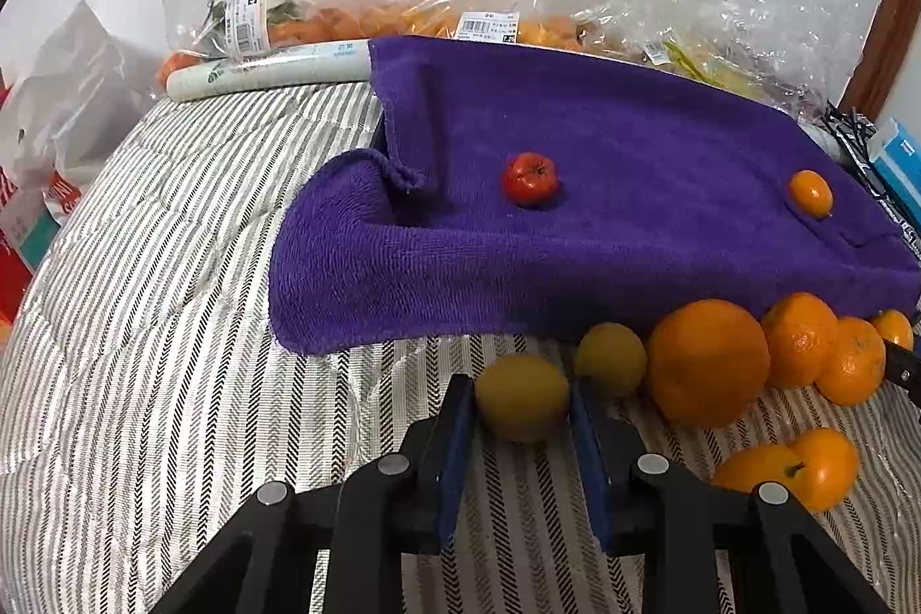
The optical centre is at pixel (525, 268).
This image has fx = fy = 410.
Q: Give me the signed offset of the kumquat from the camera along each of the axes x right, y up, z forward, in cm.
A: 19.7, 6.2, 21.9
